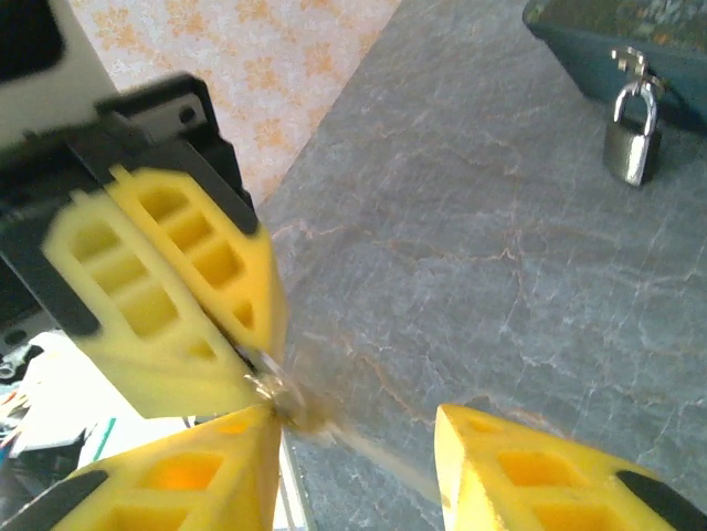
**Viewing this photo on a small screen that starts at the top and scrolls down, which of the padlock at (632, 137) or the key at (271, 387) comes into view first?
(A) the key
(B) the padlock**
(B)

**If a function returns true when its first argument is farther from the camera, does `check(the key at (271, 387), the padlock at (632, 137))` return true?
(A) no
(B) yes**
(A)

**Suppose the blue tin at (630, 33) gets bumped rightward in the photo. Does that move it toward the centre?
(A) no
(B) yes**
(A)

**Which of the padlock at (632, 137) or the key at (271, 387) would a ball rolled straight from the camera at constant speed take longer to hit, if aimed at each in turn?
(A) the padlock
(B) the key**
(A)

**Seen by the camera, which item is not farther left, the padlock at (632, 137) or the key at (271, 387)?
(A) the key
(B) the padlock**
(B)

**To blur out the padlock at (632, 137) for privacy, which half of the image should I blur, right or left?
(A) left
(B) right**
(B)

